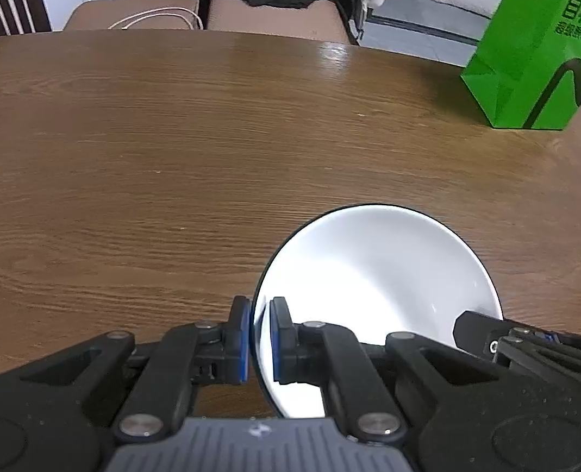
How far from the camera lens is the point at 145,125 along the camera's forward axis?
15.46 inches

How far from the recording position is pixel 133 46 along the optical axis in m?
0.453

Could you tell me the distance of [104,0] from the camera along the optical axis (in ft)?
3.157

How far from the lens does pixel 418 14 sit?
6.901 feet

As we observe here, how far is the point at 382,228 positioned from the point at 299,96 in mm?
297

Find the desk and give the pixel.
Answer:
(155, 170)

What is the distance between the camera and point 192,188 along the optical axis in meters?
0.366

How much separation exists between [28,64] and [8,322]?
34.5 cm

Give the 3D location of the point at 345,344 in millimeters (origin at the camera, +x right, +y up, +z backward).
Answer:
(14, -26, -97)

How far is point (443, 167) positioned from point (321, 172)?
5.82 inches

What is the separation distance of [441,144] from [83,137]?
401 millimetres

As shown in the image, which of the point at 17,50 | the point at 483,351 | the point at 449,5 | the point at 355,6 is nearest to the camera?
the point at 483,351

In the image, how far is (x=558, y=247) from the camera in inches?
16.14

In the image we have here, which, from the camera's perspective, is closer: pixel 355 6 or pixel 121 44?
pixel 121 44

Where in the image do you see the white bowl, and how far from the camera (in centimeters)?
[377,278], 20.5 centimeters

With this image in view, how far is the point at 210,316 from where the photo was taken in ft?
1.027

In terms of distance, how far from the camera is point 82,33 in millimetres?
456

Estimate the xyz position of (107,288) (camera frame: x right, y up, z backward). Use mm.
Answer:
(-149, -45, -307)

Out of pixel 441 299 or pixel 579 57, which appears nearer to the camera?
pixel 441 299
